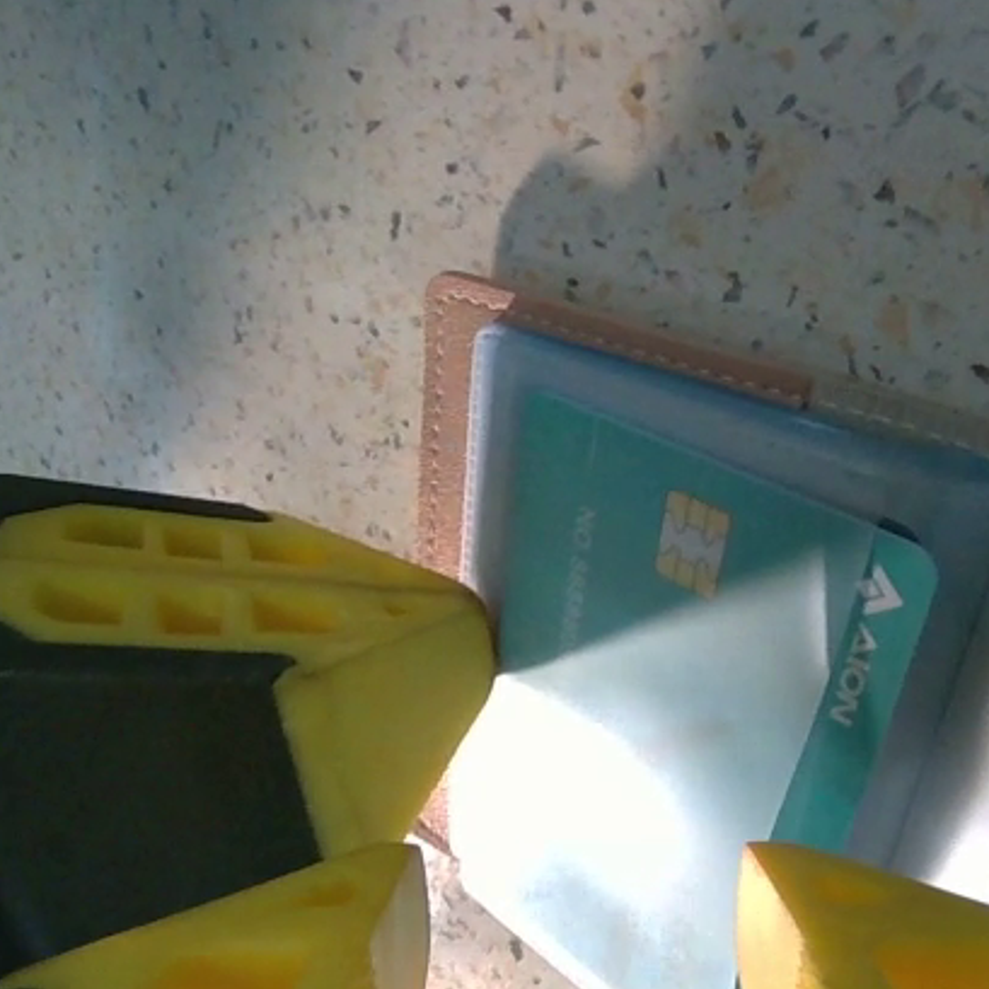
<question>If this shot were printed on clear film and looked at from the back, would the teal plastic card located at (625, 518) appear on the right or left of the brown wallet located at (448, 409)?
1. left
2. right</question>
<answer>1</answer>
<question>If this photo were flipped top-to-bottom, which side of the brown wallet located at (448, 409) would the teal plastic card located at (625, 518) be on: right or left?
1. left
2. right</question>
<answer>2</answer>
